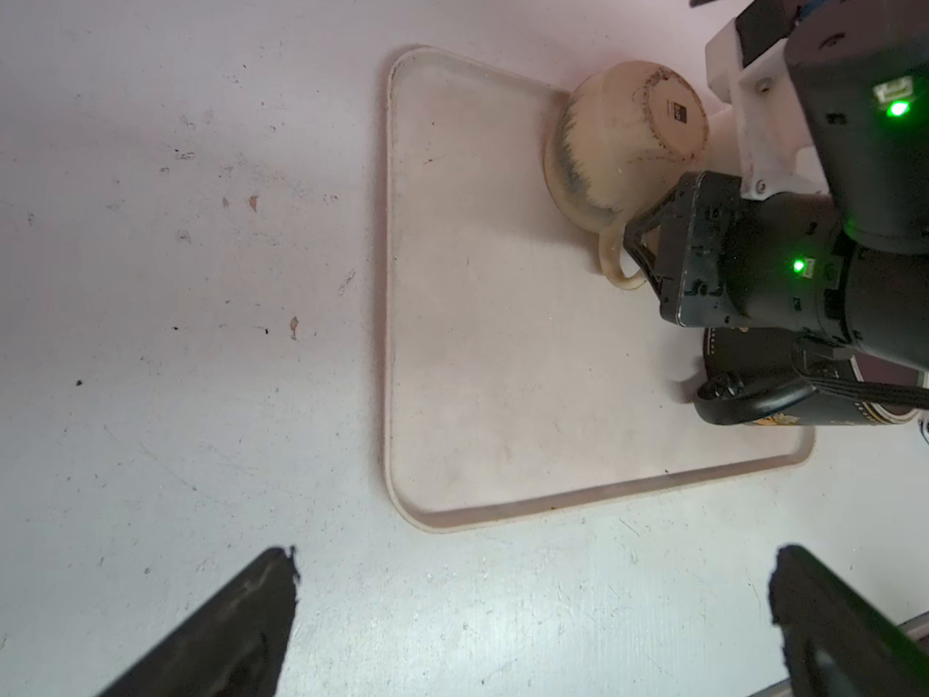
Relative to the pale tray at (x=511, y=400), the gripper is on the right.
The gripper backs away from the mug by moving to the left.
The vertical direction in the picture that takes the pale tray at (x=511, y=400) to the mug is up.
